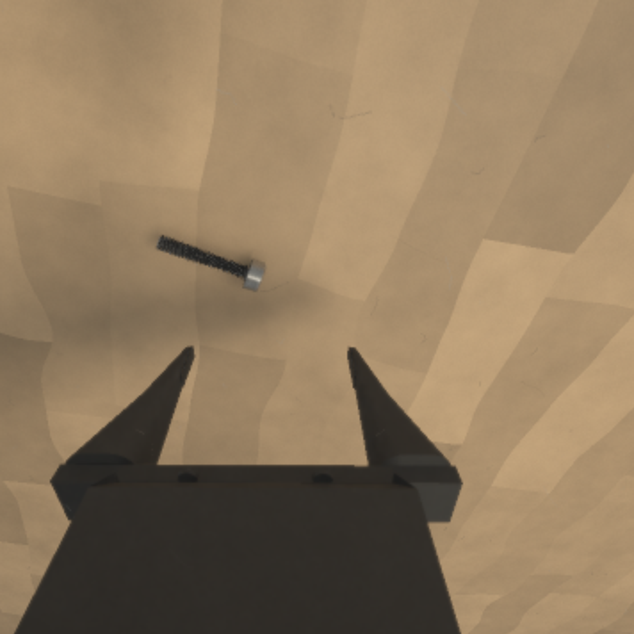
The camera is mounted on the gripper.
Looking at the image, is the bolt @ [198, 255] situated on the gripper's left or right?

left

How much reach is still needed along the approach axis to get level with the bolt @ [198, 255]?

3.5 cm

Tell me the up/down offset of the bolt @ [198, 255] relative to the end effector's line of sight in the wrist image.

2.8 cm up

